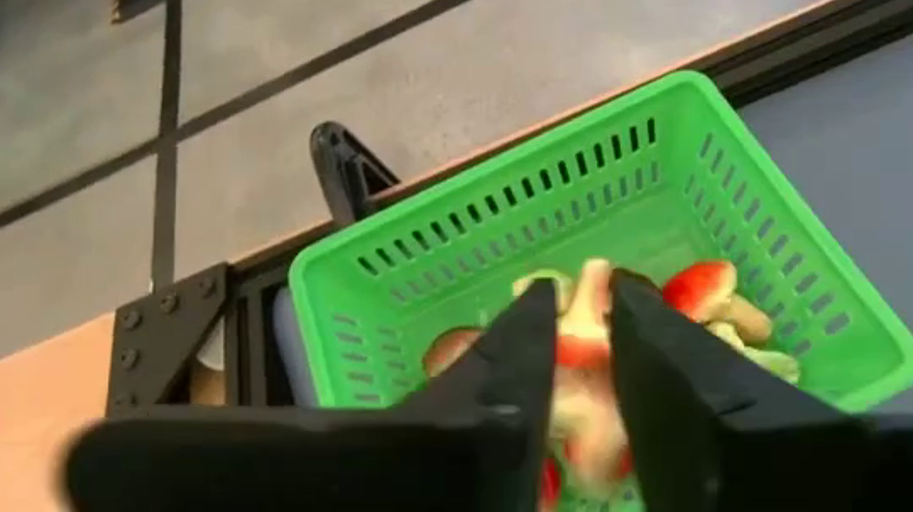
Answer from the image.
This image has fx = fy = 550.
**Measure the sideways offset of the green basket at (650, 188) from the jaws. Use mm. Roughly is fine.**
37 mm right

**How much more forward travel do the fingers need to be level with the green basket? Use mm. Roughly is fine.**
115 mm

